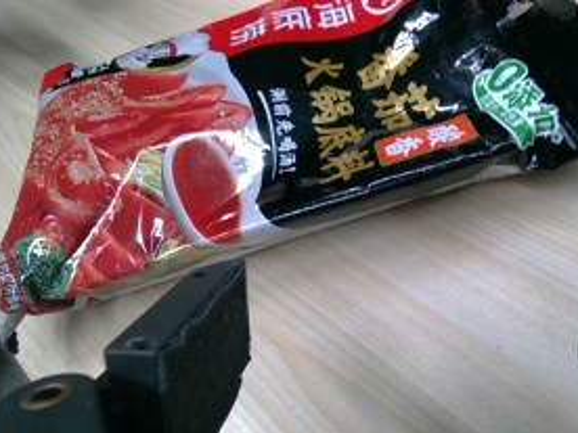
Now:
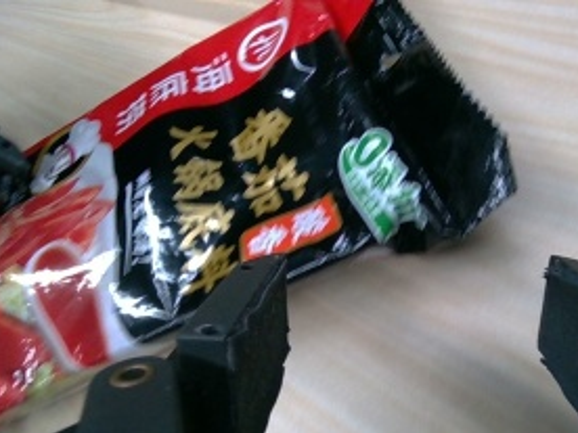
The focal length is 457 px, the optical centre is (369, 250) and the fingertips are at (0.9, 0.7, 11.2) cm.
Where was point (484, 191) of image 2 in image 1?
out of view
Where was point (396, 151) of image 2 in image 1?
[533, 78]
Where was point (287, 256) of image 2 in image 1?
[424, 155]
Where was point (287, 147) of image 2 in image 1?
[417, 77]
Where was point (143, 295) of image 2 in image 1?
[281, 184]
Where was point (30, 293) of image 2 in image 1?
[166, 172]
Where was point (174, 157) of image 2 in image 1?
[309, 83]
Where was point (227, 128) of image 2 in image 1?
[353, 61]
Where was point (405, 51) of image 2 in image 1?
[537, 1]
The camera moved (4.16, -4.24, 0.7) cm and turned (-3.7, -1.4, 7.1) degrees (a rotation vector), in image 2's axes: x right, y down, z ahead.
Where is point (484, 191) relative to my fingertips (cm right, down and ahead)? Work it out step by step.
In image 1: out of view, so can't triangulate
Estimated depth: about 12.2 cm
Right of the camera = (x - centre x) * depth / focal length = (484 - 369) * 12.2 / 457 = 3.1 cm
Down from the camera = (y - centre y) * depth / focal length = (191 - 250) * 12.2 / 457 = -1.6 cm
Offset = (right, down, depth) - fingertips = (3.1, -1.6, 12.2) - (0.9, 0.7, 11.2) = (2.2, -2.3, 1.0) cm
Is that point where the fingertips would close? no
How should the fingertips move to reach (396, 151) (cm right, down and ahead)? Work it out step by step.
In image 1: (533, 78)
Lens distortion: small
With the camera's turn undone = (533, 78) rotated by (3.7, 1.4, -7.1) degrees = (525, 21)
Disparity in y = 21 - 151 = -130 px
Pixels from centre = 21 - 250 = -229 px
Depth = (focal length * move down - pixels from centre * move ahead) / disparity = (457 * (-4.24) - (-229) * 0.7) / (-130) = (-1937.68 - (-160.3)) / (-130) = -1777.38 / (-130) = 13.7 cm
Right of the camera = (x - centre x) * depth / focal length = (396 - 369) * 13.7 / 457 = 0.8 cm
Down from the camera = (y - centre y) * depth / focal length = (151 - 250) * 13.7 / 457 = -3.0 cm
Offset = (right, down, depth) - fingertips = (0.8, -3.0, 13.7) - (0.9, 0.7, 11.2) = (-0.1, -3.7, 2.5) cm
Is that point where the fingertips would close? no
